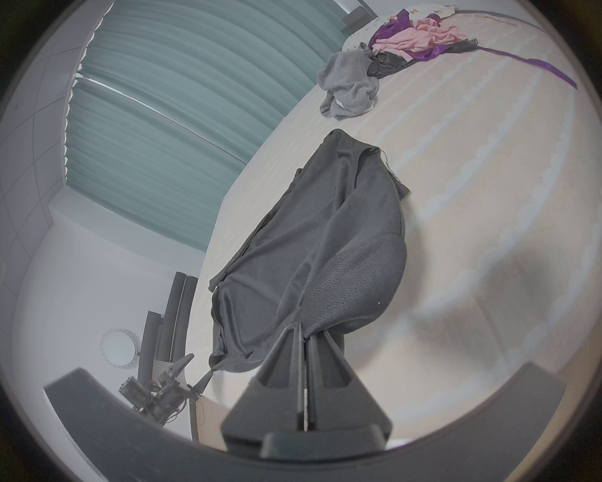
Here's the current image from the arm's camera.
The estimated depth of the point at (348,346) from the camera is 0.15 m.
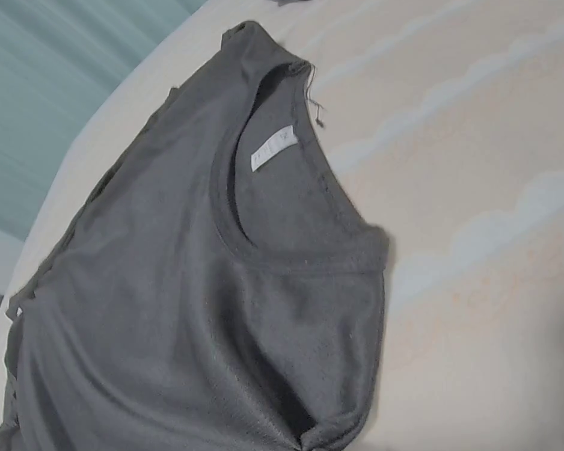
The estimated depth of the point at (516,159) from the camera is 0.10 m.
